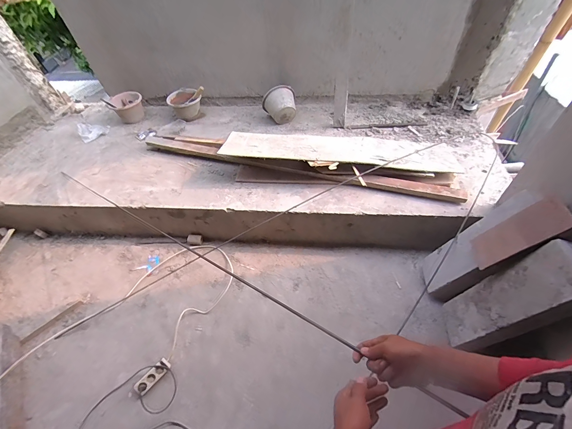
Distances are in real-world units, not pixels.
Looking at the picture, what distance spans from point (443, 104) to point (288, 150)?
43.77 inches

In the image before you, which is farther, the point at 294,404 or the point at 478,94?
the point at 478,94

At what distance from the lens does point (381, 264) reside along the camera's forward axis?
1.529 metres

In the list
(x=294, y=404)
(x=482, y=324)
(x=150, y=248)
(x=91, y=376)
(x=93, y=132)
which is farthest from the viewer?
(x=93, y=132)

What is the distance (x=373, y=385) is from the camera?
1.711ft

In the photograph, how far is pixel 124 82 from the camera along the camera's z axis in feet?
6.667

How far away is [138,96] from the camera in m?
2.095

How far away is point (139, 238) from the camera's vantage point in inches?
70.06

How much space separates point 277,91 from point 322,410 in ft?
5.908

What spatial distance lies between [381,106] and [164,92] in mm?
1602

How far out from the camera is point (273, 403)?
1.206 meters

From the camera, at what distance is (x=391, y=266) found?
1.508 m

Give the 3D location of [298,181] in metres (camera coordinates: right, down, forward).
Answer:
(0.071, -0.189, 1.594)

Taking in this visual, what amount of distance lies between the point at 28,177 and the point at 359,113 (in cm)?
212.5

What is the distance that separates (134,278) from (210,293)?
456 mm

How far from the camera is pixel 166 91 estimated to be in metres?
2.098

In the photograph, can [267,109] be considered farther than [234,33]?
Yes

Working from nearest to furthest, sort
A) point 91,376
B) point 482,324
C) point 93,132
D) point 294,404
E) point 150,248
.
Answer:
1. point 482,324
2. point 294,404
3. point 91,376
4. point 150,248
5. point 93,132

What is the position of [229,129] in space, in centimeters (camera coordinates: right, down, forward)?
(-41.3, -62.7, 206.1)

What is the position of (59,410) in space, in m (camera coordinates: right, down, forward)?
(-1.002, 0.865, 1.238)

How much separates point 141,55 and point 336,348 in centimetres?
218.4

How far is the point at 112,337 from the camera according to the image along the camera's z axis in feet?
4.660

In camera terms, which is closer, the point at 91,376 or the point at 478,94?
the point at 91,376
